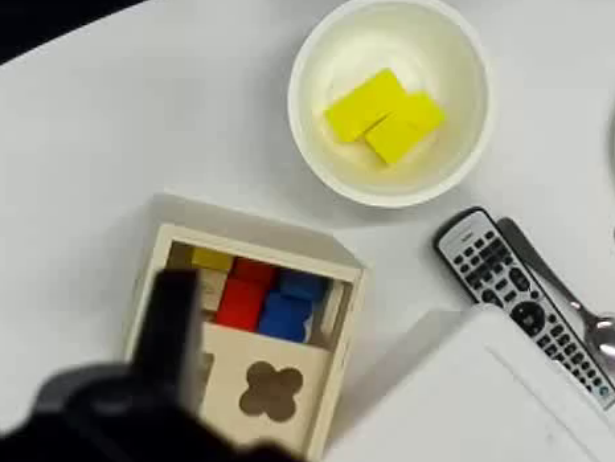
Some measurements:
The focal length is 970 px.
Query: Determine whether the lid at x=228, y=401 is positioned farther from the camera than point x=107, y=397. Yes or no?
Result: Yes
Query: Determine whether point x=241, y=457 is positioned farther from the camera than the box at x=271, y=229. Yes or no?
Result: No
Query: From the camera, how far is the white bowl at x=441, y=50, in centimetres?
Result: 71.6 cm
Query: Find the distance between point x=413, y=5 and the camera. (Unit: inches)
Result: 27.4 in
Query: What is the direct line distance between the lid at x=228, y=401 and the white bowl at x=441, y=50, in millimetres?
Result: 297 mm
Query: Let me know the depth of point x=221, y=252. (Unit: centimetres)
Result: 70.1 cm
